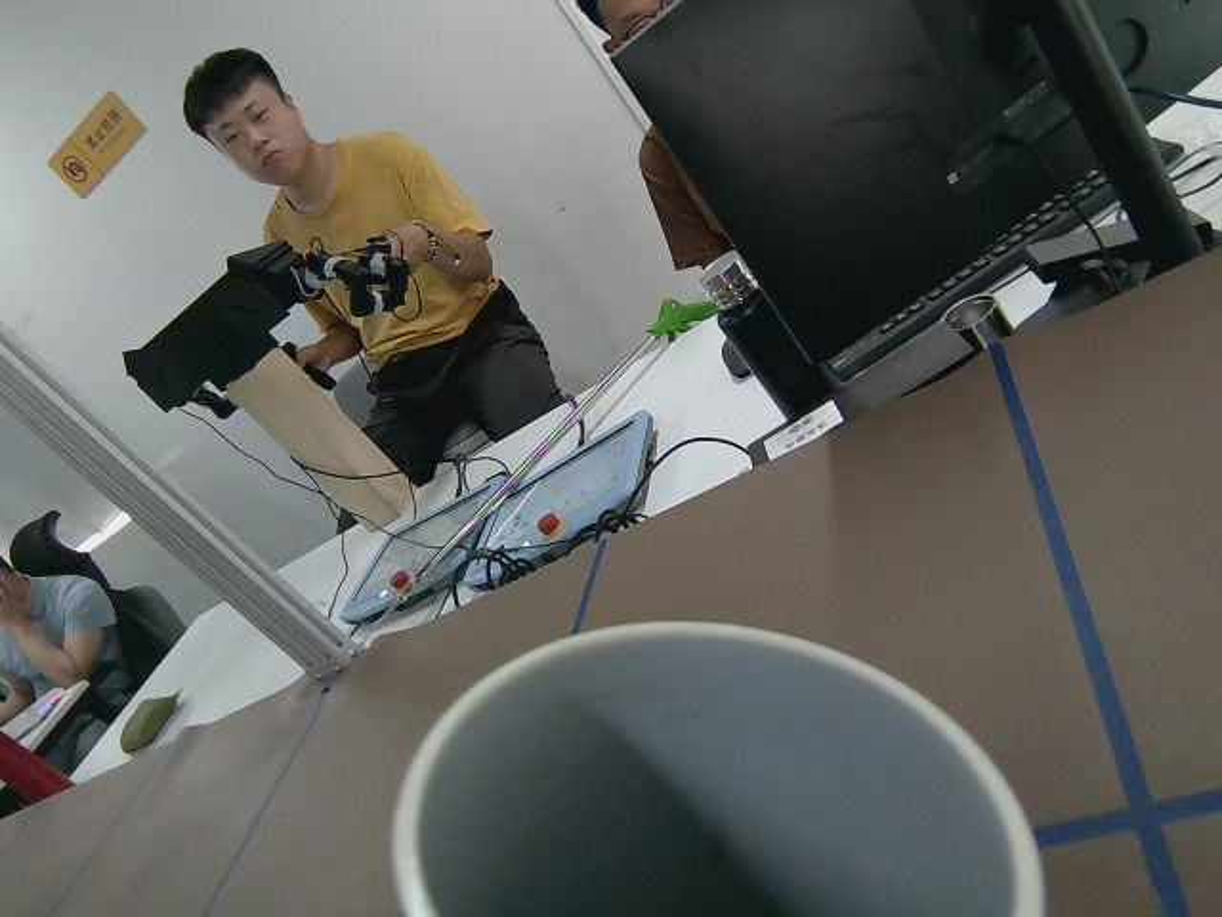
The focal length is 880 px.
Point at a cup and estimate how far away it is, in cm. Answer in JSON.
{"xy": [669, 768], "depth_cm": 17.3}
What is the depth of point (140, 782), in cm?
121.9
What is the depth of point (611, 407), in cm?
145.4
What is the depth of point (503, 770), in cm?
14.7
